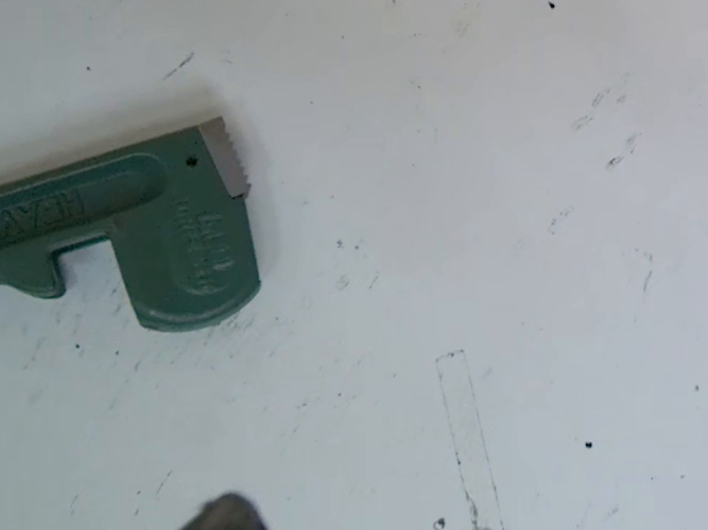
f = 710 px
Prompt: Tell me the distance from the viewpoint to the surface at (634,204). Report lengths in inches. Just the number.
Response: 12.7

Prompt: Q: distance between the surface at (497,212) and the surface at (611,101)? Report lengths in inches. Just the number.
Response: 3.1

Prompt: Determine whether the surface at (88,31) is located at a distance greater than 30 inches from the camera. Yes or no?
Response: no

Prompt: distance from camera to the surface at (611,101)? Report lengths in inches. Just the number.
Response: 12.7

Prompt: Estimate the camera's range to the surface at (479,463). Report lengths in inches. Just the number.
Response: 12.0

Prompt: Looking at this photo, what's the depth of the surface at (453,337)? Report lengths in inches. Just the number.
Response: 12.0

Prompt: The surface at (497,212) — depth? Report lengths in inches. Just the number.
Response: 12.2

